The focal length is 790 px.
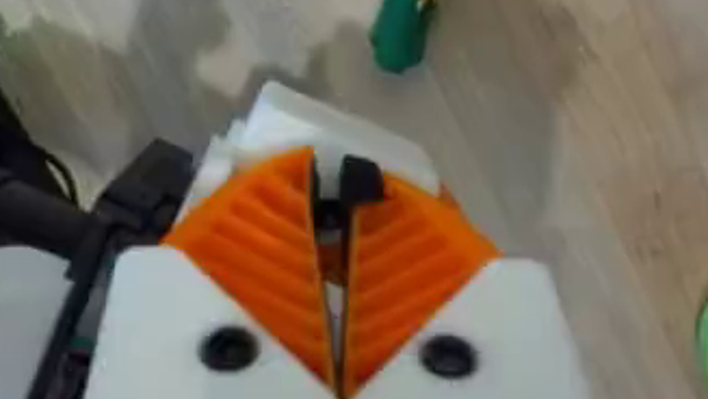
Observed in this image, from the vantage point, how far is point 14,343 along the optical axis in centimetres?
19.2

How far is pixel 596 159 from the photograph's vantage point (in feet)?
1.230

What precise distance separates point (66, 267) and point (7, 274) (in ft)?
0.050

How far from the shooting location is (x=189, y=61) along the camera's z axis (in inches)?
14.72

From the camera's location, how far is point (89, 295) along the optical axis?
20.0 centimetres

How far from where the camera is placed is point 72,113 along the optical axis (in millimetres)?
388

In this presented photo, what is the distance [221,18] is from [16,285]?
205 mm

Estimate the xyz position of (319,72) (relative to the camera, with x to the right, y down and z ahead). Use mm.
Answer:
(-17, -60, 371)

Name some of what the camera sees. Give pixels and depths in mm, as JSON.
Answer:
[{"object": "white angular plastic holder", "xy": [315, 120], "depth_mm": 200}, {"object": "wooden desk", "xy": [618, 155], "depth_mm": 373}]

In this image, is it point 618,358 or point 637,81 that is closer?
point 637,81

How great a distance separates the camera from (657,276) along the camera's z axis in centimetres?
39.3

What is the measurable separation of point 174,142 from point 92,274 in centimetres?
19.7

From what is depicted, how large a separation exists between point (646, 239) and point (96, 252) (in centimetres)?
27.7

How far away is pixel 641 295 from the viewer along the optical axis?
15.64 inches

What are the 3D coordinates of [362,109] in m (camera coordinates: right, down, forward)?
(0.004, -0.043, 0.375)

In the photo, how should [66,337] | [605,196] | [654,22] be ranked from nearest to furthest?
[66,337]
[654,22]
[605,196]

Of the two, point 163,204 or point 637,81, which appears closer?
point 163,204

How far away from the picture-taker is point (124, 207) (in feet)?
0.675
